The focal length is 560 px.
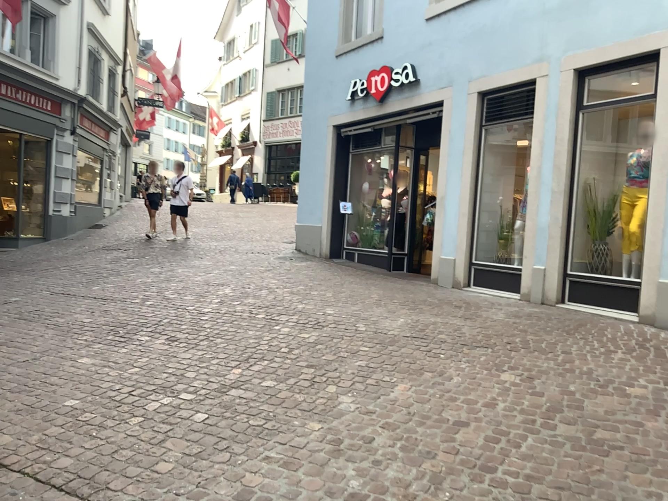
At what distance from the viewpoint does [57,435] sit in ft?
10.1

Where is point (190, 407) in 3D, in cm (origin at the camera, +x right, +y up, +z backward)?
(-85, -96, -343)

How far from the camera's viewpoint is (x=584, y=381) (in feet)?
12.2

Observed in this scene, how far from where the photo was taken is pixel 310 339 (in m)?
4.77

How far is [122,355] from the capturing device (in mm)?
4465

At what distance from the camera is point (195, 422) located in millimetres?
3205

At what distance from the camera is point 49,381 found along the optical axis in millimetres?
3908

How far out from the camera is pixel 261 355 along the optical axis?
14.4 feet

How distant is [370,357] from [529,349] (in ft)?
4.19

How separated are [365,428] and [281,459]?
548 millimetres

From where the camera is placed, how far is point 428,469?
2629 millimetres

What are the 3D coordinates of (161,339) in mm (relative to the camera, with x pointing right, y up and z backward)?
(-1454, -771, -4863)

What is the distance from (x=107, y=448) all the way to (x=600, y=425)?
8.72 ft

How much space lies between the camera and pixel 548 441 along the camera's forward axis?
290 cm

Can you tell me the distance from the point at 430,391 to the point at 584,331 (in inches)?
82.2

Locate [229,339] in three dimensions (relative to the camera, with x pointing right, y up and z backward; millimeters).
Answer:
(-853, -763, -4809)
